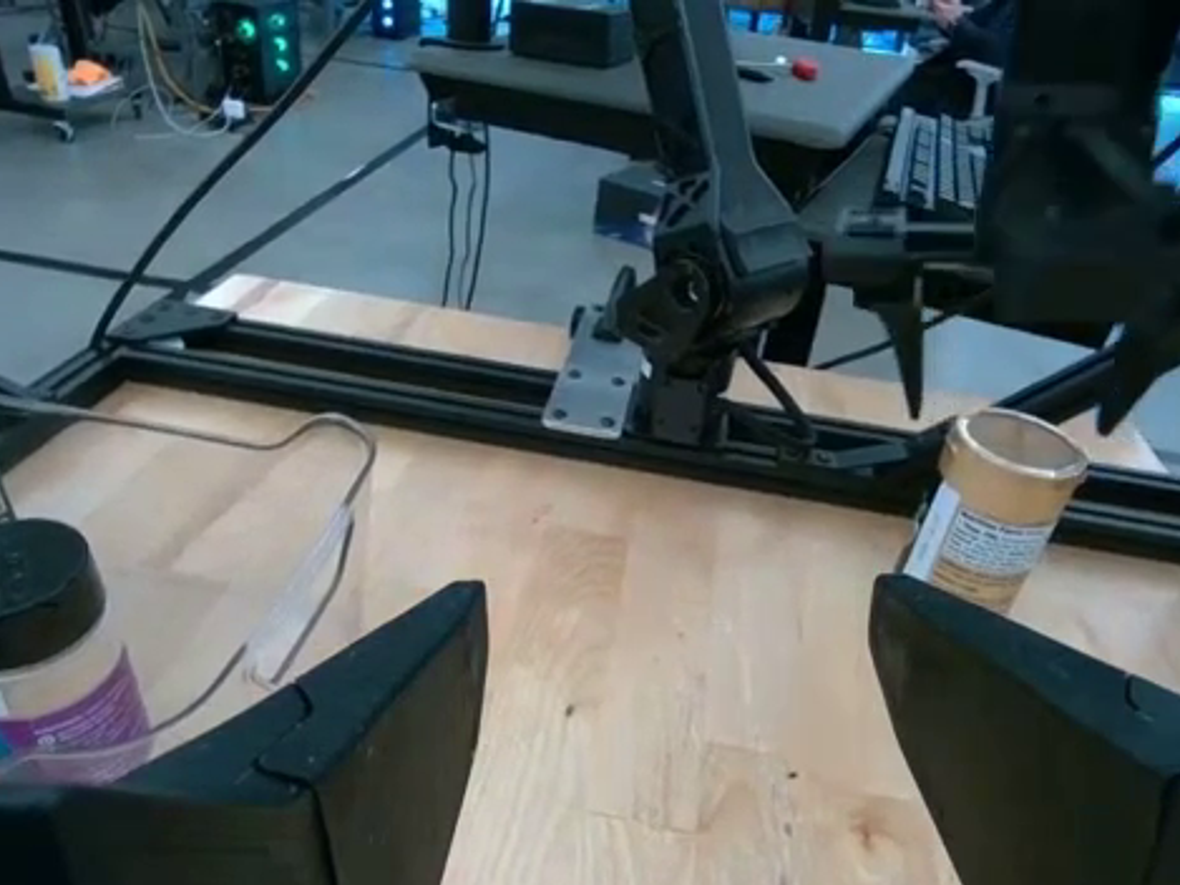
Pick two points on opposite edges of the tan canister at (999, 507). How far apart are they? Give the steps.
Real span ≈ 5.1 cm
Edge pixels: (942, 483), (1051, 530)
Apparent span = √((1051 - 942)² + (530 - 483)²) = 119 px
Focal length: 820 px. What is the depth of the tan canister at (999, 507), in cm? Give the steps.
Depth = focal length × real span / apparent span = 820 × 5.1 / 119 = 35.1 cm
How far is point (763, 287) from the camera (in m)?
0.436
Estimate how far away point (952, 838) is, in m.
0.087
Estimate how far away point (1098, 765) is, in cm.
6.5
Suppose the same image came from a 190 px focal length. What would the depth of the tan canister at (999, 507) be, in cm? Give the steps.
Depth = focal length × real span / apparent span = 190 × 5.1 / 119 = 8.1 cm
